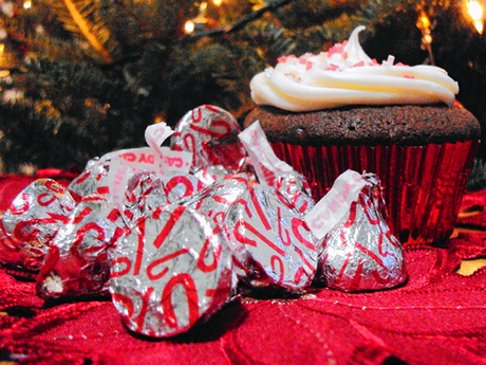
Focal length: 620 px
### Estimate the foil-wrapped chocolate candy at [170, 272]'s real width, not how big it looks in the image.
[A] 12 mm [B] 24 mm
[B]

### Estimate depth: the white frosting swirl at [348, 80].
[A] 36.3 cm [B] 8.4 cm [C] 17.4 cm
[C]

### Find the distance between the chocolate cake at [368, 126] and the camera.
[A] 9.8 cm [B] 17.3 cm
[B]

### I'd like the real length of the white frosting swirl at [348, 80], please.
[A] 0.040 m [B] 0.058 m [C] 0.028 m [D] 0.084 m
[B]

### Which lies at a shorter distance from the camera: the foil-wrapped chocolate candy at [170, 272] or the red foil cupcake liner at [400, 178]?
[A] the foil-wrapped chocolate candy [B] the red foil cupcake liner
[A]

